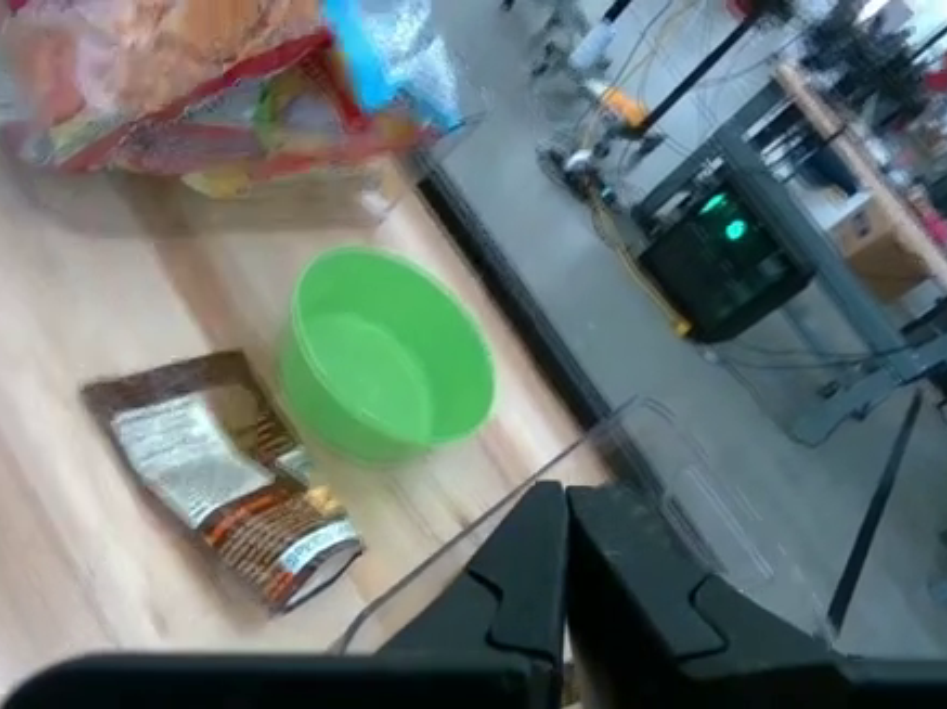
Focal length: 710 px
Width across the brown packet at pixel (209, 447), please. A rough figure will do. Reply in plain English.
Side to side, the width of the brown packet at pixel (209, 447) is about 7 cm.
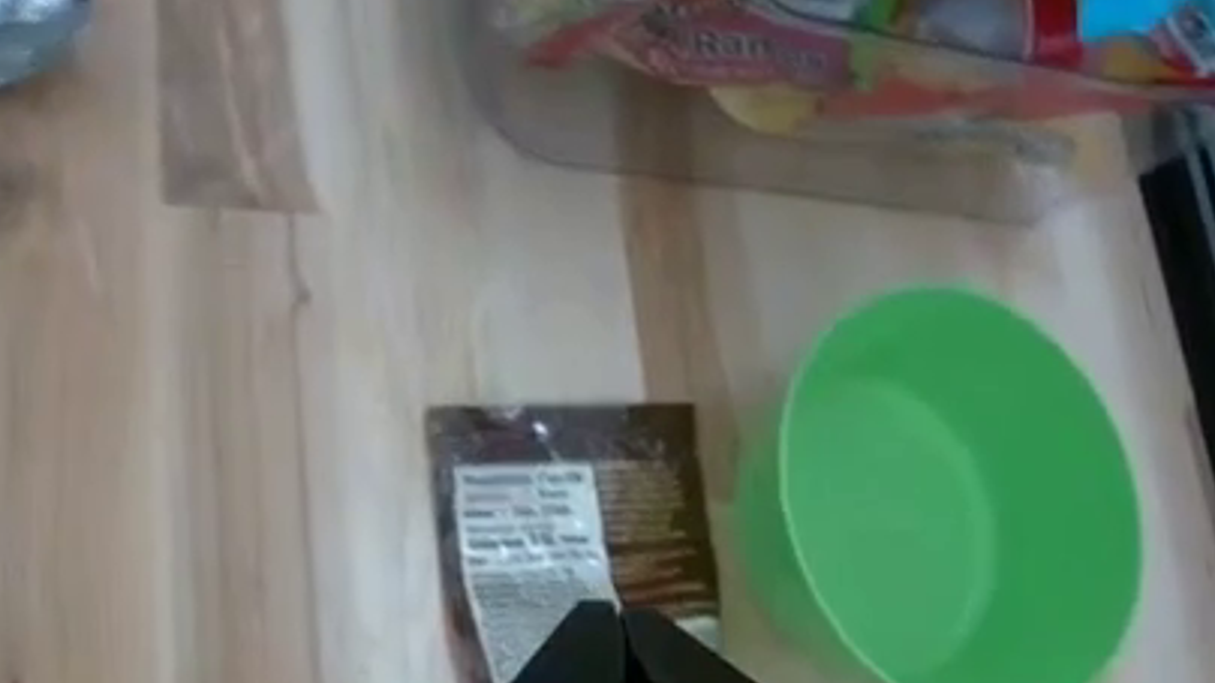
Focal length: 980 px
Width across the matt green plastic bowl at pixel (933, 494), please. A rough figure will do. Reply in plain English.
Side to side, the width of the matt green plastic bowl at pixel (933, 494) is about 11 cm.
